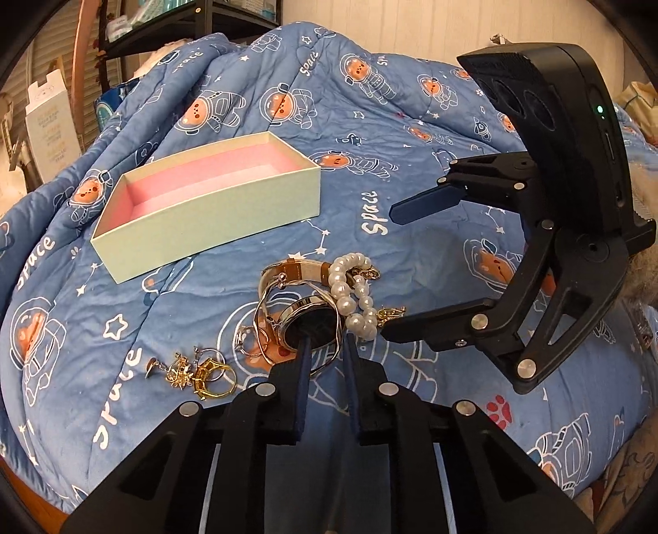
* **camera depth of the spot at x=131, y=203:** 23.3 centimetres
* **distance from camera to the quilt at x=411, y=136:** 42.7 centimetres
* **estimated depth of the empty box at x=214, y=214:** 17.3 centimetres
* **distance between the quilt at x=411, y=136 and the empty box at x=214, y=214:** 42.8 centimetres
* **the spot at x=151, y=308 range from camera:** 14.6 centimetres
